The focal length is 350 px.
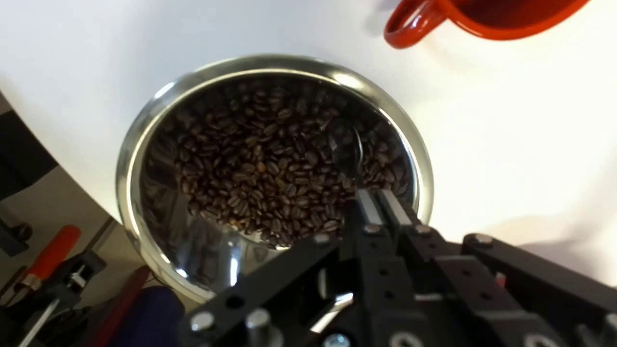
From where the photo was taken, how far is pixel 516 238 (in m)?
0.356

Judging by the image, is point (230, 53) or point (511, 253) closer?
point (511, 253)

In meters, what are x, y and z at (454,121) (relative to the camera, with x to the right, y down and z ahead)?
(0.121, -0.044, 0.292)

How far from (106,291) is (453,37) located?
5.404 feet

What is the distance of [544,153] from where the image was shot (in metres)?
0.309

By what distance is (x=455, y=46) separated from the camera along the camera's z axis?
264 millimetres

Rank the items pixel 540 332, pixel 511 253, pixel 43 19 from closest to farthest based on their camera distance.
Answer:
1. pixel 540 332
2. pixel 511 253
3. pixel 43 19

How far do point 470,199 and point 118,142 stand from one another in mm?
315

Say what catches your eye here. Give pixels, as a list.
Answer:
- silver bowl (127, 173)
- small spoon (345, 144)
- beans (270, 178)

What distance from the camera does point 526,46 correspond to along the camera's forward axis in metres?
0.265

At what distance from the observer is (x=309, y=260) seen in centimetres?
10.8

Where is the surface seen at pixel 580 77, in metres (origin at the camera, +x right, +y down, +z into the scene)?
(0.213, -0.076, 0.277)

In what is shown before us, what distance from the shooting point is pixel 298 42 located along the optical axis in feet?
0.848

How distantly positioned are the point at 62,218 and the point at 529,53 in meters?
1.489

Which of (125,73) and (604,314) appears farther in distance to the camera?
(125,73)

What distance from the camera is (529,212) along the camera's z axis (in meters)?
0.340

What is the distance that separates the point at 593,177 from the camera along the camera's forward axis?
32.2 centimetres

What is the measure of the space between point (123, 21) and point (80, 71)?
0.053 meters
